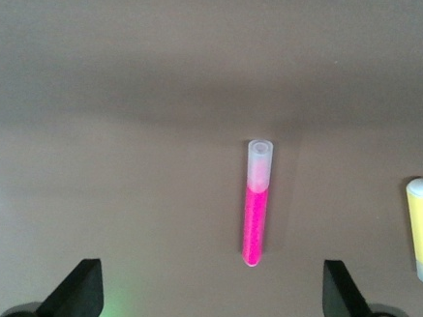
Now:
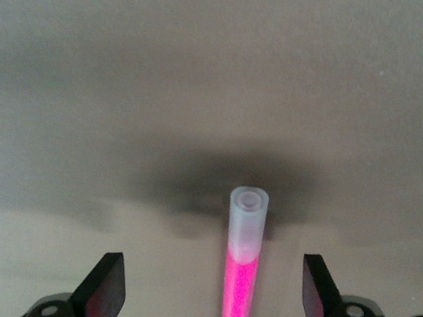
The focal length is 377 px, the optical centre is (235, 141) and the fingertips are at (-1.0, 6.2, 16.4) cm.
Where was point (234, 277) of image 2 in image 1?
[251, 204]
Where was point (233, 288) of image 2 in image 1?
[251, 213]
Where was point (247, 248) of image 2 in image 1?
[260, 181]
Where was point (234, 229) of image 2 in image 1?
[251, 168]
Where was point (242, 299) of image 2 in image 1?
[258, 221]
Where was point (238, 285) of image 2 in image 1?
[255, 210]
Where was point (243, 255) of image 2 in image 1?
[258, 186]
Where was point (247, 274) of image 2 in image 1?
[261, 200]
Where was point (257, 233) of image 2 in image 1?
[267, 169]
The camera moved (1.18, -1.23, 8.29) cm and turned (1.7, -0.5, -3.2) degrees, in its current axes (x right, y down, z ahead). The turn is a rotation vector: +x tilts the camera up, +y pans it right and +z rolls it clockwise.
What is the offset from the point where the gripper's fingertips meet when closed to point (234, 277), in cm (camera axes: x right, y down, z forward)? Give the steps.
Same point in image 1: (251, 204)
Lens distortion: small
With the camera's turn undone = (251, 204) rotated by (-1.7, 0.5, 3.2) degrees = (251, 216)
Disparity in y = 216 - 277 = -61 px
Pixels from centre = 216 - 141 = 75 px
Depth = (focal length · move down - pixels from centre · move ahead) / disparity = (377 · (-1.23) - 75 · 8.29) / (-61) = (-463.71 - 621.75) / (-61) = -1085.46 / (-61) = 17.8 cm
Right of the camera = (x - centre x) · depth / focal length = (234 - 235) · 17.8 / 377 = 0.0 cm
Down from the camera = (y - centre y) · depth / focal length = (277 - 141) · 17.8 / 377 = 6.4 cm
Offset = (right, down, depth) - fingertips = (0.0, 6.4, 17.8) - (-1.0, 6.2, 16.4) = (1.0, 0.2, 1.4) cm
Would the fingertips close on that exact spot? maybe
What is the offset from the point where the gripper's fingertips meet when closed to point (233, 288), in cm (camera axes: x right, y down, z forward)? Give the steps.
Same point in image 1: (251, 213)
Lens distortion: small
With the camera's turn undone = (251, 213) rotated by (-1.7, 0.5, 3.2) degrees = (250, 226)
Disparity in y = 226 - 288 = -62 px
Pixels from centre = 226 - 141 = 85 px
Depth = (focal length · move down - pixels from centre · move ahead) / disparity = (377 · (-1.23) - 85 · 8.29) / (-62) = (-463.71 - 704.65) / (-62) = -1168.36 / (-62) = 18.8 cm
Right of the camera = (x - centre x) · depth / focal length = (233 - 235) · 18.8 / 377 = -0.1 cm
Down from the camera = (y - centre y) · depth / focal length = (288 - 141) · 18.8 / 377 = 7.3 cm
Offset = (right, down, depth) - fingertips = (-0.1, 7.3, 18.8) - (-1.0, 6.2, 16.4) = (0.9, 1.1, 2.4) cm
Would the fingertips close on that exact spot? no
